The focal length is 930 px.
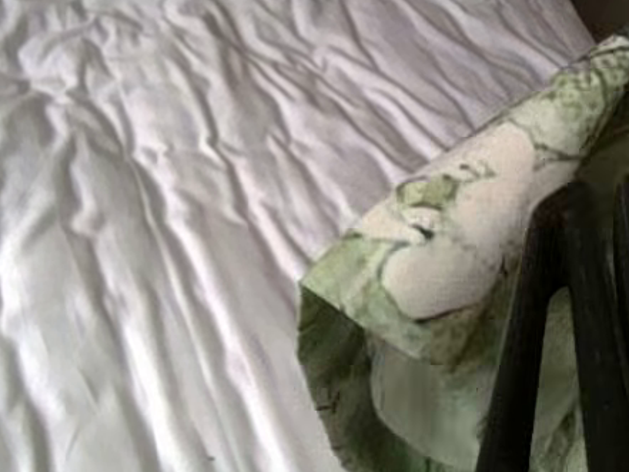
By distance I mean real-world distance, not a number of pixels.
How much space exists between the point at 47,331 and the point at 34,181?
122mm

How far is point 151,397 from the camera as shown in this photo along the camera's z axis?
2.084ft

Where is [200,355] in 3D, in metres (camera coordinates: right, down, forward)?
(-0.074, 0.082, 0.662)

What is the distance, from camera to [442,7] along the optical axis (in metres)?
0.983

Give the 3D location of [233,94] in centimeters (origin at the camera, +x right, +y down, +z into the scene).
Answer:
(-6.4, -12.0, 81.9)

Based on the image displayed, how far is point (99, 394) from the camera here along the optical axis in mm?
627

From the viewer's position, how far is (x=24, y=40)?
792mm

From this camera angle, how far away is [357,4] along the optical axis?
942mm

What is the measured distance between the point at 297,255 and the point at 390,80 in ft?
0.779

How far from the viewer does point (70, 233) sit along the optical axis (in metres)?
0.691

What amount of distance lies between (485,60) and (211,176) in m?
0.346

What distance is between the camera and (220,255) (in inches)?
28.22

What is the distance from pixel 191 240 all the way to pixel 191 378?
4.55 inches

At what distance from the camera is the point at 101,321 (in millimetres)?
657

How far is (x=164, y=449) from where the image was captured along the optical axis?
0.615 m

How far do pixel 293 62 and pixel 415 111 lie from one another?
0.120 m

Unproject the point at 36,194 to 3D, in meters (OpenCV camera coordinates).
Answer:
(-0.188, -0.029, 0.701)
